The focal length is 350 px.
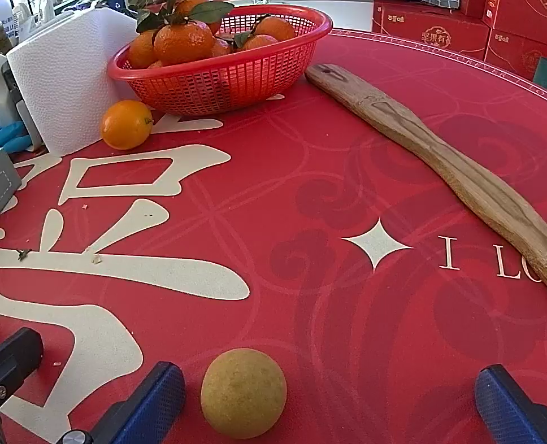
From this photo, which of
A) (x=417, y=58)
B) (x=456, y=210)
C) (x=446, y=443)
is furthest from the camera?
(x=417, y=58)

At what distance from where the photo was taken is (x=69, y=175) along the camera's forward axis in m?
0.22

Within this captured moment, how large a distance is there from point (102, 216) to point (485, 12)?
1.42m

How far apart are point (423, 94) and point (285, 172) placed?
0.460 ft

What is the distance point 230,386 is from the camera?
8.8cm

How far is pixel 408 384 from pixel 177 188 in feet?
0.49

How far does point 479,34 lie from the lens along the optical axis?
0.98 meters

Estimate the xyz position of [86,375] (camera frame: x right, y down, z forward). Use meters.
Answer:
(-0.079, 0.058, 0.118)

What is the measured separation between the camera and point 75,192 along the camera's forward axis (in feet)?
0.67

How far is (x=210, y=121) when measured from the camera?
0.23 metres

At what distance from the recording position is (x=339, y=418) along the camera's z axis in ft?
0.32

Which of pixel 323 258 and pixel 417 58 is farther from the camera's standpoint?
pixel 417 58

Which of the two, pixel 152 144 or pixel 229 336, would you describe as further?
pixel 152 144

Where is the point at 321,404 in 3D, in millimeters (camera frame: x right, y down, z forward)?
(14, 59, 102)

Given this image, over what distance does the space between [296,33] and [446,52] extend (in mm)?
172

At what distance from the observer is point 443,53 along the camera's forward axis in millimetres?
308

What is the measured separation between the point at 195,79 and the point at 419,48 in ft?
0.83

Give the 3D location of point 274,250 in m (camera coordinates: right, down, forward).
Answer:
(0.000, 0.012, 0.149)

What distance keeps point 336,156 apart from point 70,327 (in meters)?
0.16

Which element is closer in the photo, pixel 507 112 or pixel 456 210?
pixel 456 210

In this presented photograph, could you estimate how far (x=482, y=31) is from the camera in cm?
97.4

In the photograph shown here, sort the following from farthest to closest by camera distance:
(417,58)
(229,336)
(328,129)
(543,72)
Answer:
(543,72) > (417,58) > (328,129) > (229,336)

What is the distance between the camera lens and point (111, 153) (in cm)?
22.6
